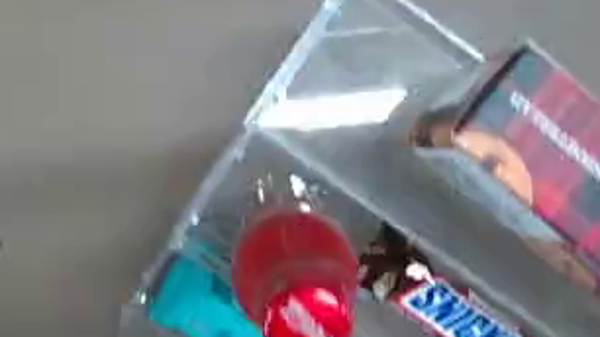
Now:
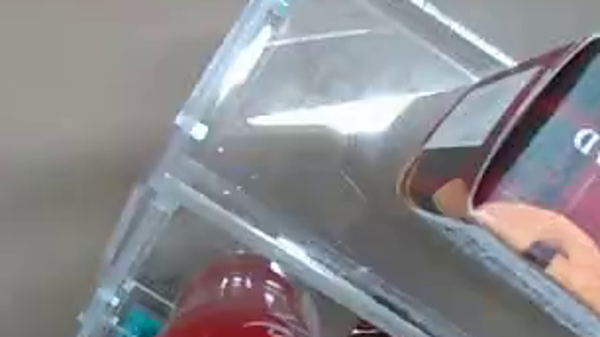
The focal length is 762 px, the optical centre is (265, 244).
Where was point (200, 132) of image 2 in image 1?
[281, 93]
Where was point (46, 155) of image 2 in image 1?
[128, 116]
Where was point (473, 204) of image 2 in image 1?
[454, 133]
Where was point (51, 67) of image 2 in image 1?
[137, 48]
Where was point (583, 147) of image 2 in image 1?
[515, 104]
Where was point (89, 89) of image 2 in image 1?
[165, 66]
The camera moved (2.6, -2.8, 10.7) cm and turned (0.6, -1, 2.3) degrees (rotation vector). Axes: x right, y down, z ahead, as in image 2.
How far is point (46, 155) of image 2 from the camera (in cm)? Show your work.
Match in image 1: (128, 116)
Lens distortion: small
Without the rotation = (128, 116) rotated by (-0.6, 1, -2.3) degrees = (137, 130)
Disparity in x = 137 - 46 = 91 px
Pixels from centre = 137 - 265 = -128 px
Depth = (focal length × move right - pixels from centre × move ahead) / disparity = (762 × 2.6 - (-128) × 10.7) / 91 = (1981.2 - (-1369.6)) / 91 = 3350.8 / 91 = 36.8 cm
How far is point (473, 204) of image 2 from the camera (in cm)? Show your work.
Match in image 1: (454, 133)
Lens distortion: small
Without the rotation = (454, 133) rotated by (-0.6, 1, -2.3) degrees = (463, 133)
Disparity in y = 133 - 204 = -71 px
Pixels from centre = 133 - 244 = -111 px
Depth = (focal length × move down - pixels from centre × move ahead) / disparity = (762 × (-2.8) - (-111) × 10.7) / (-71) = (-2133.6 - (-1187.7)) / (-71) = -945.9 / (-71) = 13.3 cm
